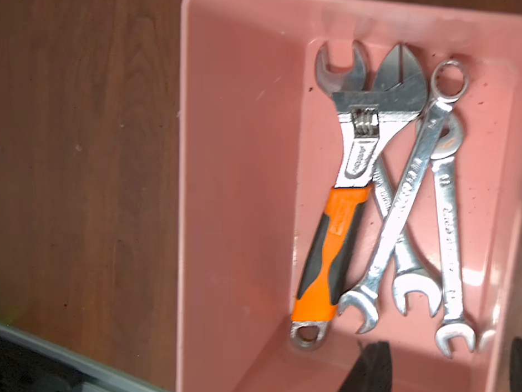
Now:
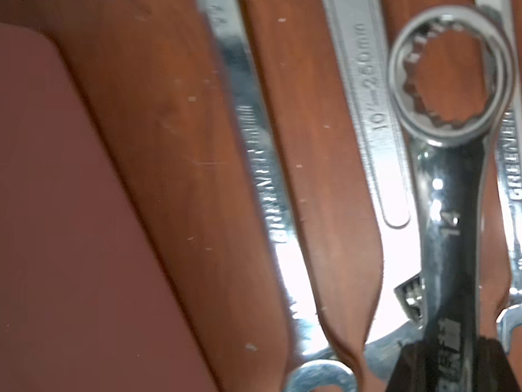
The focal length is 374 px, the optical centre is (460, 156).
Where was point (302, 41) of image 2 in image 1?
out of view
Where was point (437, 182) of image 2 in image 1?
moved
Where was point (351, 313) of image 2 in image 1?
out of view
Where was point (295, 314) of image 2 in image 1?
out of view
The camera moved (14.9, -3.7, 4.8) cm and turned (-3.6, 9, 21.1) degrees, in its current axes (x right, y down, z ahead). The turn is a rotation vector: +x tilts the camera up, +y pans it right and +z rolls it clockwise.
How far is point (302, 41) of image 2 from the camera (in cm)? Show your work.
In image 1: out of view, so can't triangulate
Estimated depth ~ 16.7 cm
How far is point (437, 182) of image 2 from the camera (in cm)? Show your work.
In image 1: it moved, so can't triangulate
Estimated depth ~ 6.9 cm
